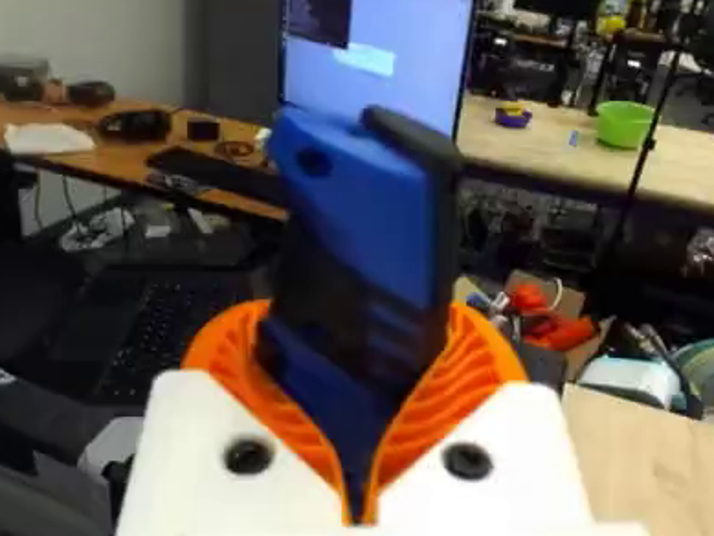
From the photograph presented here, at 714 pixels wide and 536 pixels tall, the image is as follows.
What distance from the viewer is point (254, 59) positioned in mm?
3227

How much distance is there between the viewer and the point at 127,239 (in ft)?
9.879

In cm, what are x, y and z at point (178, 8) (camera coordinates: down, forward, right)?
(-125.6, 322.4, -86.1)

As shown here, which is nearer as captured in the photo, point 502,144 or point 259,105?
point 502,144

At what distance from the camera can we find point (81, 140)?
5.872 feet

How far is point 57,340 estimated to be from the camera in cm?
86.4

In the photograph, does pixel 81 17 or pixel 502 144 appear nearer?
pixel 502 144

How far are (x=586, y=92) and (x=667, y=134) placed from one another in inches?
99.88

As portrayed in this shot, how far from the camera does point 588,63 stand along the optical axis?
213.88 inches

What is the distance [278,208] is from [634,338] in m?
0.823

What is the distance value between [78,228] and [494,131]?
6.074ft

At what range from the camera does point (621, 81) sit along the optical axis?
3054mm

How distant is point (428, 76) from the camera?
146.2 cm

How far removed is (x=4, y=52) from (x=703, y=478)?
2499 millimetres

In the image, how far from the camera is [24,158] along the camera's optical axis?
1.679m

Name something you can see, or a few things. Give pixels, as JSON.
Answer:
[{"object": "screwdriver", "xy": [364, 276]}]

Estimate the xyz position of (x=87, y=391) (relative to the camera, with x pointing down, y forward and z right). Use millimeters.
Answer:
(146, 777, -317)
